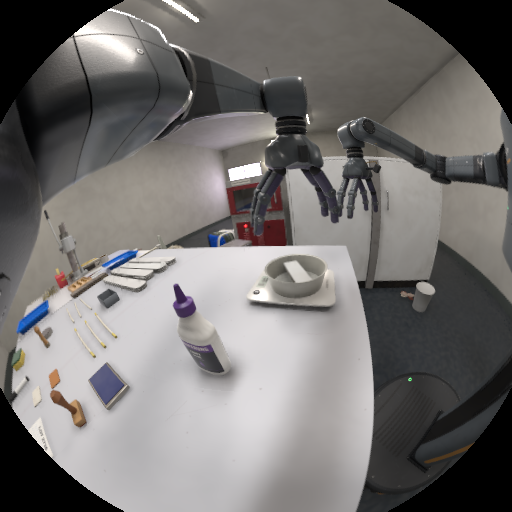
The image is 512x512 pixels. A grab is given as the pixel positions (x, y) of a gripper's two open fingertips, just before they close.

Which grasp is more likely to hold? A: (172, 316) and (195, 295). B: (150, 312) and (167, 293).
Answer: A

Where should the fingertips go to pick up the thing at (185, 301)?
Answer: [[176, 316], [193, 295]]

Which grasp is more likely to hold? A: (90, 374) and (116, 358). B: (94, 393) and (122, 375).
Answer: B

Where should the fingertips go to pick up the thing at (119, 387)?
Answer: [[96, 397], [120, 372]]

